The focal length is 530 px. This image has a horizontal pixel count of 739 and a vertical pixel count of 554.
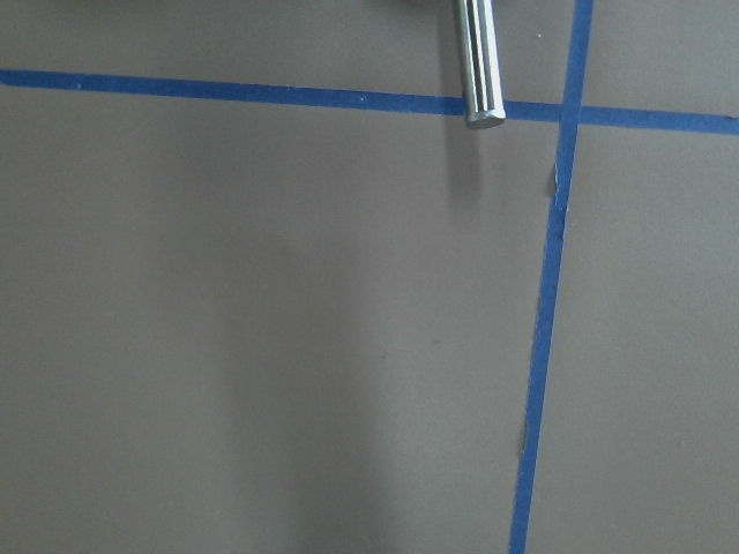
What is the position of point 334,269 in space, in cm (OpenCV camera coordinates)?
(-2.2, -0.3, 31.9)

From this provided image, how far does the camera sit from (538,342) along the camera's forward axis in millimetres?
316

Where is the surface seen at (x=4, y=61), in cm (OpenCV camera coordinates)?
(-21.9, -12.8, 31.7)

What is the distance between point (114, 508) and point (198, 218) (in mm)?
197

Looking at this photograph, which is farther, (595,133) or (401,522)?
(401,522)

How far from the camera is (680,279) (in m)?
0.31

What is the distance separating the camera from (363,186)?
0.31 meters

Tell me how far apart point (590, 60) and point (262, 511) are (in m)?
0.33

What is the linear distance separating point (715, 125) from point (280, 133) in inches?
9.65

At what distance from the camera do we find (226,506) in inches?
13.40

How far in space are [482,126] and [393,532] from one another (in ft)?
0.82

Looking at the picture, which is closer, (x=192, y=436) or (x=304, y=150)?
(x=304, y=150)

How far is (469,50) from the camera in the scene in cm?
25.1

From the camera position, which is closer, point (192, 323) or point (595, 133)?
point (595, 133)

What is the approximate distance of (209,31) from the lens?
0.31 m

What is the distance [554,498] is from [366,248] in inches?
7.52

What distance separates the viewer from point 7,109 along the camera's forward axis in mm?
320

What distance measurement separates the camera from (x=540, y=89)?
300 millimetres

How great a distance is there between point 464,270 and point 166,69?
210mm

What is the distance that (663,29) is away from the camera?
0.29 m

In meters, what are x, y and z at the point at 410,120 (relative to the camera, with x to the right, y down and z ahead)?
(0.023, -0.089, 0.306)
